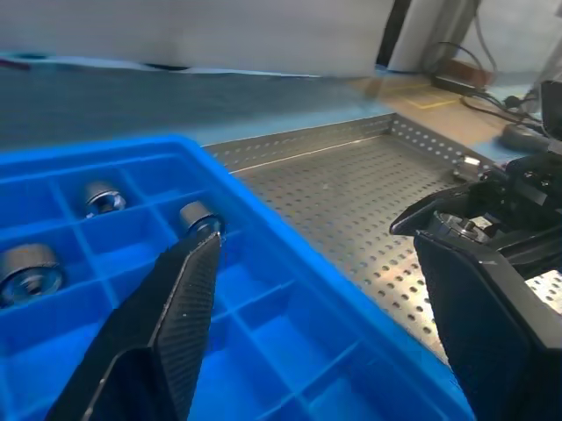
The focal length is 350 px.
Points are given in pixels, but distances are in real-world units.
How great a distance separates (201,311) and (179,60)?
62.6 cm

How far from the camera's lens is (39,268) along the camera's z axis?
0.628ft

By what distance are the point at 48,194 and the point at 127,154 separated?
0.07m

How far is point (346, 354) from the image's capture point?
0.19 metres

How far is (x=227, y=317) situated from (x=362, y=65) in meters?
0.86

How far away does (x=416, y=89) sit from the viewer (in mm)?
947

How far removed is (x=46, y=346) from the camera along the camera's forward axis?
18.4 cm

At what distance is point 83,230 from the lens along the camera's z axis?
0.737 feet

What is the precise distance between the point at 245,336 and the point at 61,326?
0.10 metres

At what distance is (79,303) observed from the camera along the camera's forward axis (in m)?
0.19

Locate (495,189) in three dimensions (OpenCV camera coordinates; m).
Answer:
(0.126, -0.015, 0.202)

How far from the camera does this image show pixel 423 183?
1.560 ft

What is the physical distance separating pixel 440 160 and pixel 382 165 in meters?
0.13

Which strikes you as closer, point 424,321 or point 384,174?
point 424,321

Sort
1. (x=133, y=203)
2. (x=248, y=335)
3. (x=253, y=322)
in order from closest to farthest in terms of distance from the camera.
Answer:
1. (x=248, y=335)
2. (x=253, y=322)
3. (x=133, y=203)

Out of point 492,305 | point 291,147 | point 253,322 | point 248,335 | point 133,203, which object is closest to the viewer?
point 492,305

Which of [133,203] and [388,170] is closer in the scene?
[133,203]

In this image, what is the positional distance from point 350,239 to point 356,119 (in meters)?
0.27

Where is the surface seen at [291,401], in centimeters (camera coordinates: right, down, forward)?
(0.5, 8.9, 16.2)

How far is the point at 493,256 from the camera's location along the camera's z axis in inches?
3.03

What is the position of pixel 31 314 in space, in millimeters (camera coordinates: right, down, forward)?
(-127, 51, 172)

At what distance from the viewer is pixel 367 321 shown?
190 millimetres

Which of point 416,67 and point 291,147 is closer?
point 291,147
